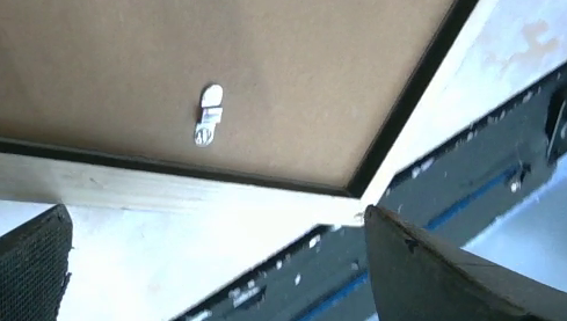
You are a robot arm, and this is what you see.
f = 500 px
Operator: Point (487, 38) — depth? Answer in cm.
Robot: Approx. 27.9 centimeters.
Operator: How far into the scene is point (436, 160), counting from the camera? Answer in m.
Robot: Approx. 0.313 meters.
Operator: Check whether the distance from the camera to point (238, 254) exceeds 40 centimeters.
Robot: No.
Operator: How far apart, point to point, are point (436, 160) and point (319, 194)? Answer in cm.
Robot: Approx. 9.8 centimeters.
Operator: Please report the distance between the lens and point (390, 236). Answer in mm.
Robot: Approx. 130 millimeters.
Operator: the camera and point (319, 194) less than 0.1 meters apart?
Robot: No.
